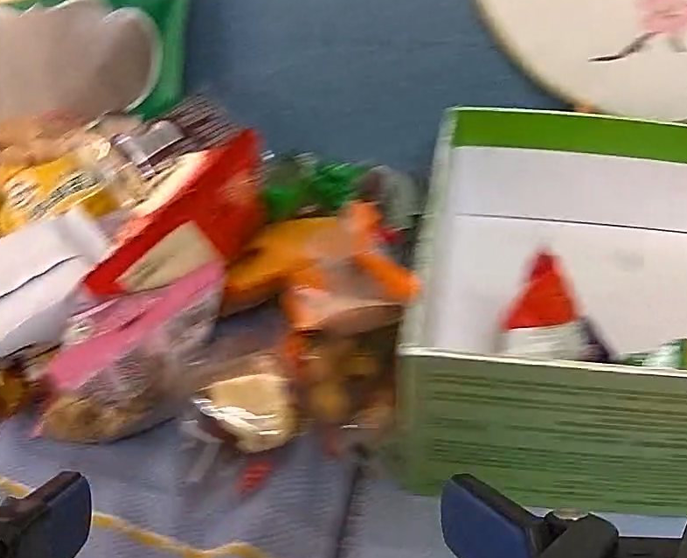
Which object lies further away from the lens, the surface at (x=510, y=416) or the surface at (x=133, y=434)? -> the surface at (x=133, y=434)
Does the surface at (x=641, y=110) lie farther from the camera than the surface at (x=393, y=164)? Yes or no? -> no
If I drew a straight line from the surface at (x=641, y=110) to the surface at (x=510, y=416), how long would it be, in cm? -> approximately 24.1 centimetres
